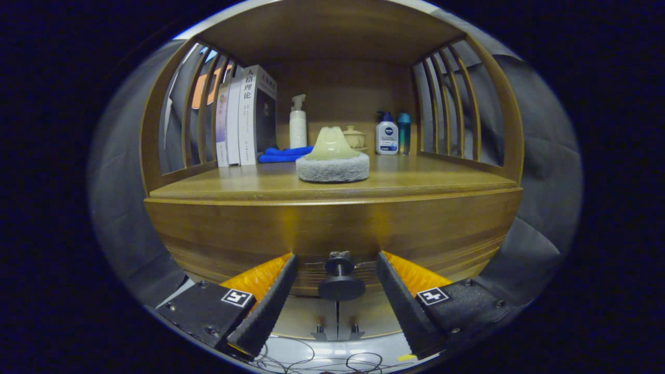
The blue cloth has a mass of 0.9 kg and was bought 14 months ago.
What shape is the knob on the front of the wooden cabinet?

The knob is round.

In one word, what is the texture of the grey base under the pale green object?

Fluffy

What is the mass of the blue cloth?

0.9 kg

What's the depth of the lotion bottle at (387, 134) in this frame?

16.1in.

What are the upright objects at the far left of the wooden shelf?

They are books standing on end.

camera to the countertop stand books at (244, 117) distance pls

I'd estimate 10.7in.

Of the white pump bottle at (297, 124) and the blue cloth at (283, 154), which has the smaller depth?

That's the blue cloth.

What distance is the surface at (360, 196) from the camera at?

Close to 4.9in.

